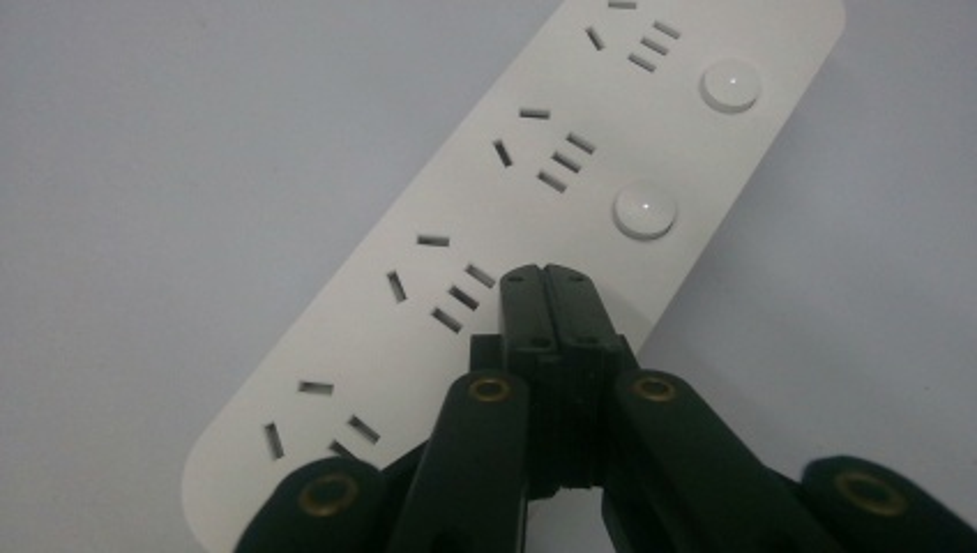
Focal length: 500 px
Input: Cropping slivers off the image's upper edge, which object is lost sooner, the round button @ (x=731, y=79) or the power strip @ (x=588, y=173)?
Output: the round button
Input: Which border of the image, right or left, is farther from the round button @ (x=731, y=79)?
Output: left
